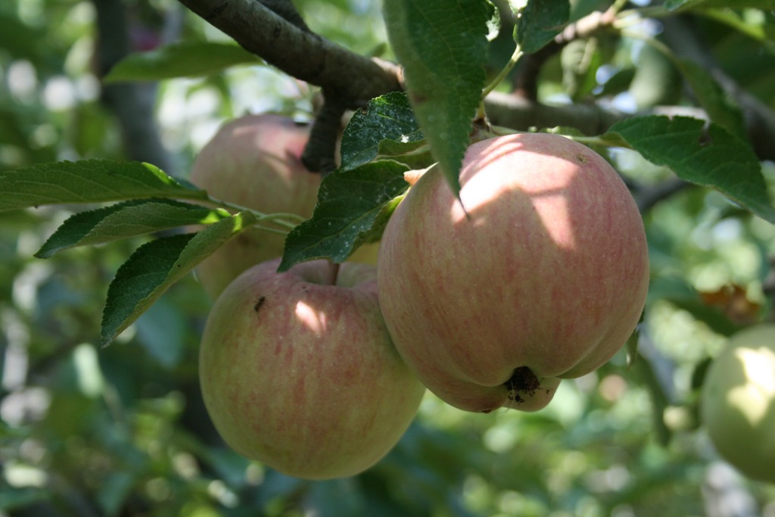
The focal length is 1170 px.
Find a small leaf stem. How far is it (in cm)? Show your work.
Pixel: (260, 215)
Opposite edges: (205, 200), (303, 220)
Apparent span = sqrt((303 - 205)^2 + (220 - 200)^2) = 100 px
Real span ≈ 3.3 cm
Depth = focal length * real span / apparent span = 1170 * 3.3 / 100 = 38.6 cm
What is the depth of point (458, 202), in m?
0.31
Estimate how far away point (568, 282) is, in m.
0.30
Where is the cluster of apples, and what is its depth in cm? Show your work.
Pixel: (411, 298)
Opposite edges: (200, 354), (643, 236)
Apparent span = sqrt((643 - 200)^2 + (354 - 236)^2) = 458 px
Real span ≈ 13.0 cm
Depth = focal length * real span / apparent span = 1170 * 13.0 / 458 = 33.2 cm
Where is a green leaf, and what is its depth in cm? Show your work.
Pixel: (126, 222)
Opposite edges: (35, 253), (227, 212)
Apparent span = sqrt((227 - 35)^2 + (253 - 212)^2) = 196 px
Real span ≈ 6.1 cm
Depth = focal length * real span / apparent span = 1170 * 6.1 / 196 = 36.4 cm
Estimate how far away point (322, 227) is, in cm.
35.2
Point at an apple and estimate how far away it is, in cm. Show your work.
Pixel: (512, 272)
Opposite edges: (419, 378), (610, 166)
Apparent span = sqrt((610 - 419)^2 + (378 - 166)^2) = 285 px
Real span ≈ 7.6 cm
Depth = focal length * real span / apparent span = 1170 * 7.6 / 285 = 31.2 cm
